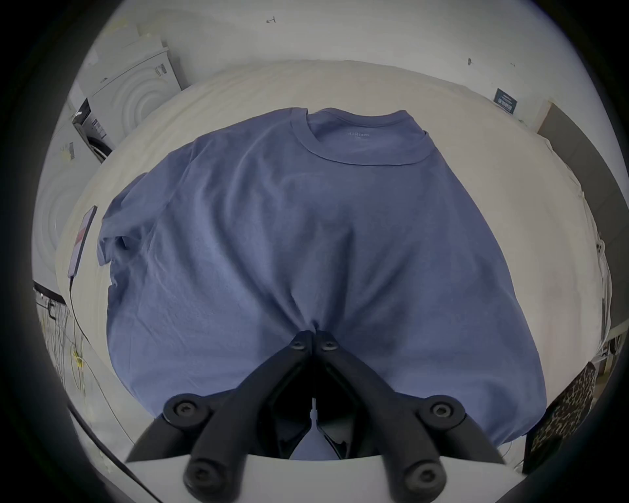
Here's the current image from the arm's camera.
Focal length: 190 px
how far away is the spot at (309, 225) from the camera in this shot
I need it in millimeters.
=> 144 millimeters.
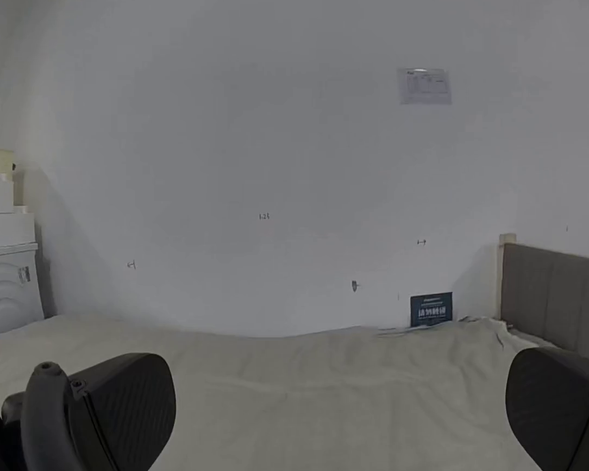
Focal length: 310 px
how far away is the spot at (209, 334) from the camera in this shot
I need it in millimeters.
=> 1199 millimeters.
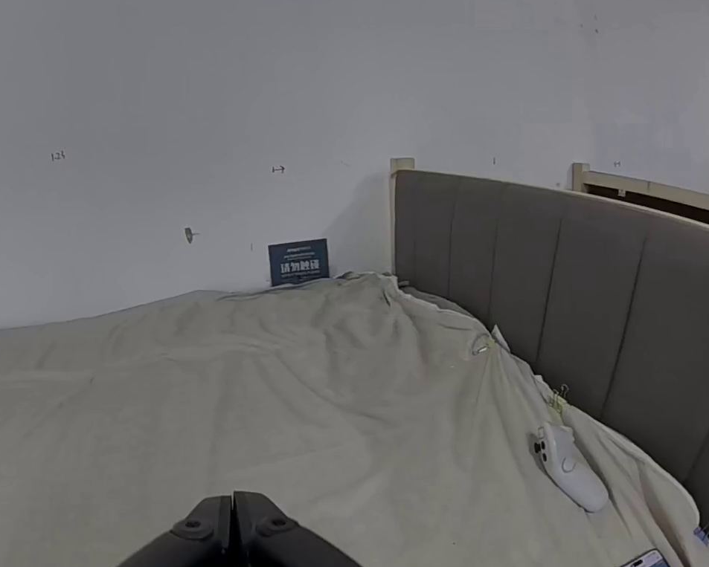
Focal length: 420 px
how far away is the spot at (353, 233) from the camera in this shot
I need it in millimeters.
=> 1281 millimeters.
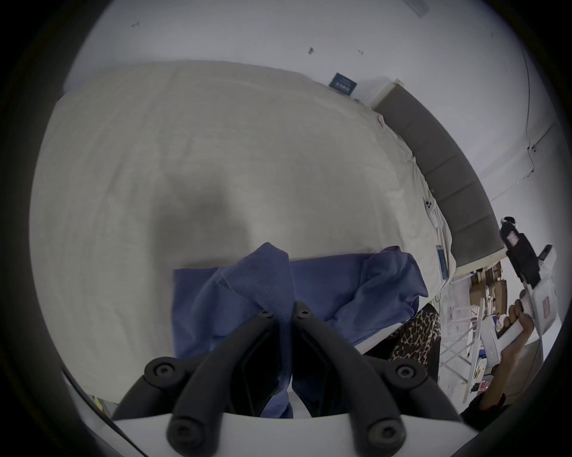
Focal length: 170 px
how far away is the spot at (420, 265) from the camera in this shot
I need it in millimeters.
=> 421 millimeters.
